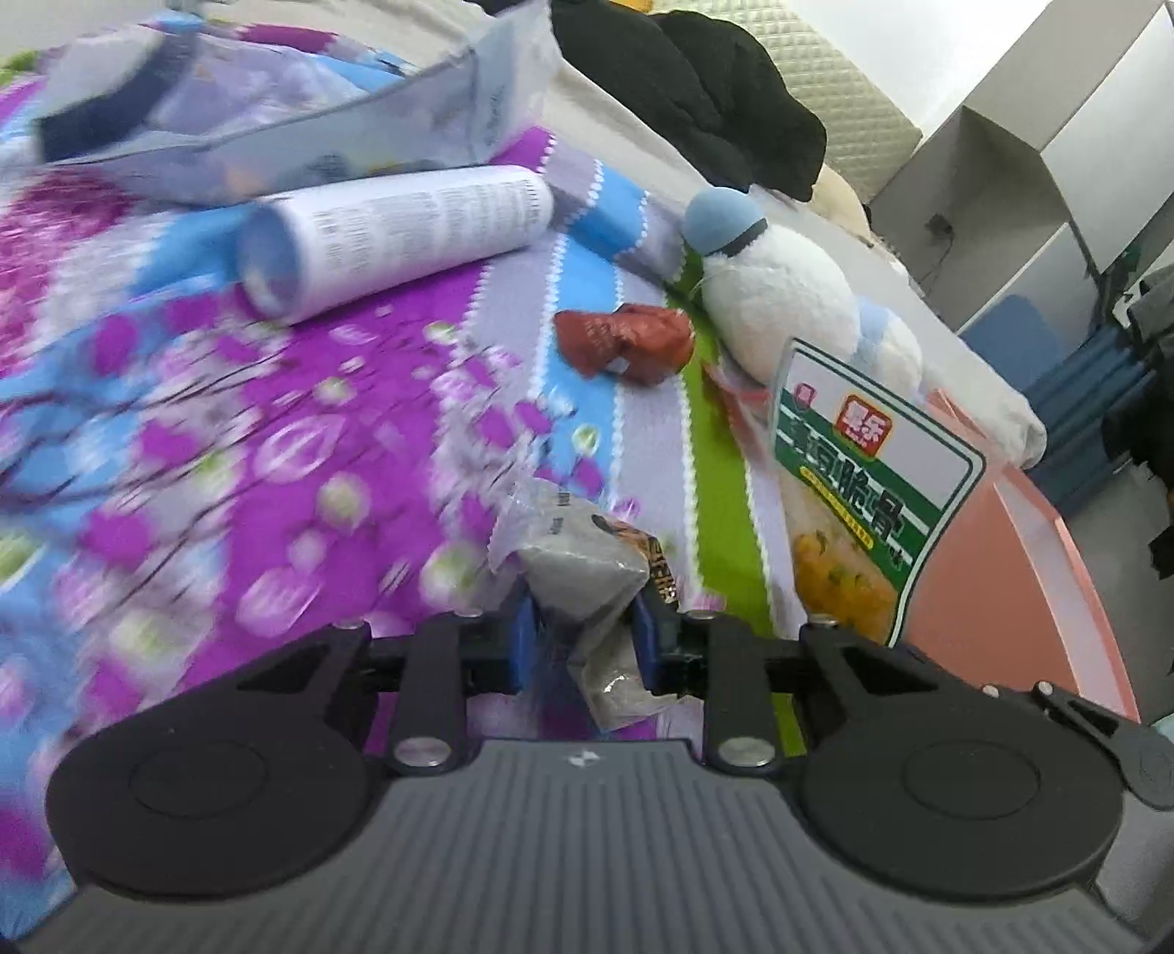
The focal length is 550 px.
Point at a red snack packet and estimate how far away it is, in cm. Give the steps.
Position in the image: (625, 341)
Endpoints: (556, 335), (693, 351)
Size in pixels = √((693 - 556)² + (351 - 335)²) = 138 px
Real size ≈ 8.0 cm
Distance = focal length · real size / size in pixels = 550 · 8.0 / 138 = 31.9 cm
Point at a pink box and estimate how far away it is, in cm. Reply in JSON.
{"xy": [1027, 588], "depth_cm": 21.1}
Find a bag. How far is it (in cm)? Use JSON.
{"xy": [864, 500], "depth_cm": 17.6}
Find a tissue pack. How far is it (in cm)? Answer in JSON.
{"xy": [293, 125], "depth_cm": 17.9}
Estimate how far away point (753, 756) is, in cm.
5.9
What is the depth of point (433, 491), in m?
0.191
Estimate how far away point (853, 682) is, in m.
0.074
